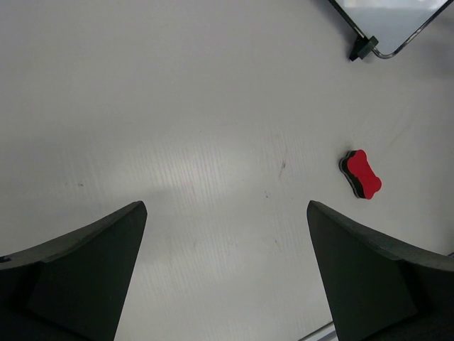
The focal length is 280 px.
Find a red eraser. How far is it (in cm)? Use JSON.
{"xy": [355, 167], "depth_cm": 39.5}
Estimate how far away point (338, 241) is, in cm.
10.9
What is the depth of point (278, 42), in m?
0.364
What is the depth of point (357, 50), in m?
0.403
